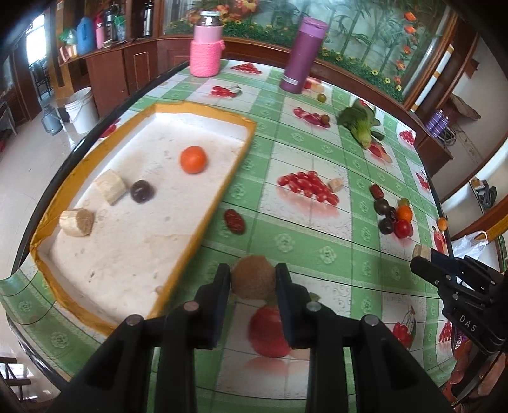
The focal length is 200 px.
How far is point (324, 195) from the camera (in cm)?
26.3
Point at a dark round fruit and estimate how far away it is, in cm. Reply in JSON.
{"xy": [142, 191], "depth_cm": 19.2}
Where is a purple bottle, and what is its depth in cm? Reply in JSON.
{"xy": [293, 81], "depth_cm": 38.7}
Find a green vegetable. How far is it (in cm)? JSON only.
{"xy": [358, 118], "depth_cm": 34.3}
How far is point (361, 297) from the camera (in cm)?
20.1
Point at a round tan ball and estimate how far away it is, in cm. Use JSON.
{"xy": [253, 275], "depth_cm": 10.9}
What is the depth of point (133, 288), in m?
0.16
